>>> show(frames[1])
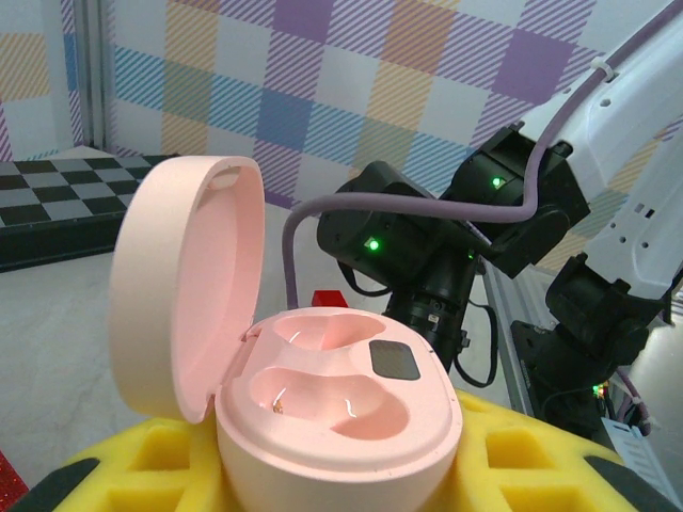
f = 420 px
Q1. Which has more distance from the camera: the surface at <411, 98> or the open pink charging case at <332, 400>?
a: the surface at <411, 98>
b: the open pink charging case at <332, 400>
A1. a

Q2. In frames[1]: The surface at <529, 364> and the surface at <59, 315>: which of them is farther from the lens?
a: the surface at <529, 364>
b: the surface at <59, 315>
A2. a

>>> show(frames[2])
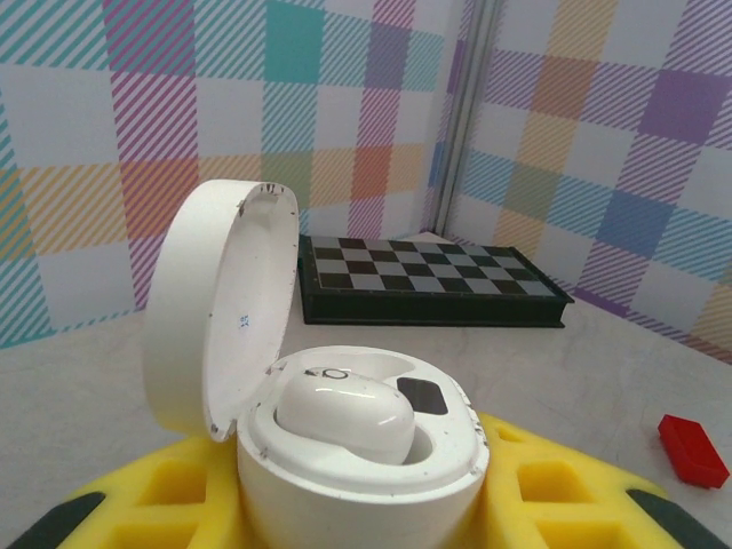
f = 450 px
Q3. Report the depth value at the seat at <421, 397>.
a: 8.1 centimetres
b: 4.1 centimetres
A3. a

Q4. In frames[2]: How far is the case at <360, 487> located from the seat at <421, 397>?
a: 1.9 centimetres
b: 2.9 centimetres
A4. b

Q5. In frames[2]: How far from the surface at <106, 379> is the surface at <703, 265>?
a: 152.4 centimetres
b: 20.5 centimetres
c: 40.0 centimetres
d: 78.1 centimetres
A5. d

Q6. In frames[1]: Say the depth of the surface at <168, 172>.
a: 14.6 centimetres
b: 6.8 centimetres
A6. b

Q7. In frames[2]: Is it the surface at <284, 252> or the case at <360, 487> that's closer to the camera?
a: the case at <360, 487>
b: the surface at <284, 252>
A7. a

